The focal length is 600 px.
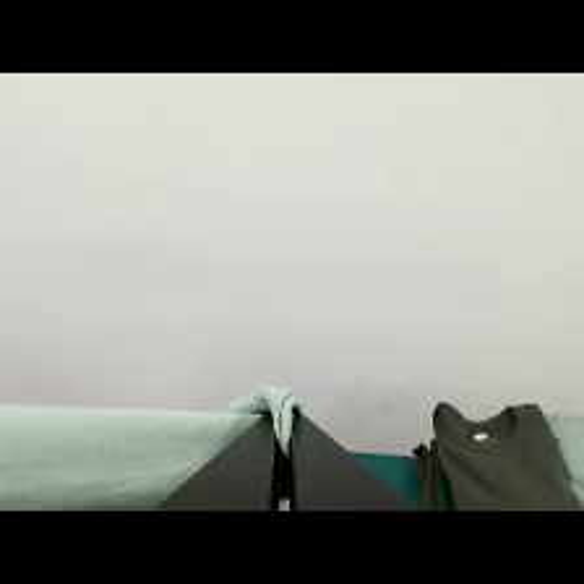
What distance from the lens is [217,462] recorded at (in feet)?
0.404

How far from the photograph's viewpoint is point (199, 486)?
11.2 cm

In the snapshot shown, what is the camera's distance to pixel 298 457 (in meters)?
0.130

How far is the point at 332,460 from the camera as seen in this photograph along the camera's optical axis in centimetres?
12.6

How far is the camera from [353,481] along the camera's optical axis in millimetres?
116

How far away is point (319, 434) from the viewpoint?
0.468ft

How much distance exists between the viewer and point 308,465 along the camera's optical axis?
0.125m

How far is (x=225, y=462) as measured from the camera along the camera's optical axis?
0.123m

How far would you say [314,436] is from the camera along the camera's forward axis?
14.0 centimetres

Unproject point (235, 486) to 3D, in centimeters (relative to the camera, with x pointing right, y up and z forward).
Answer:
(-0.3, -3.0, 11.2)
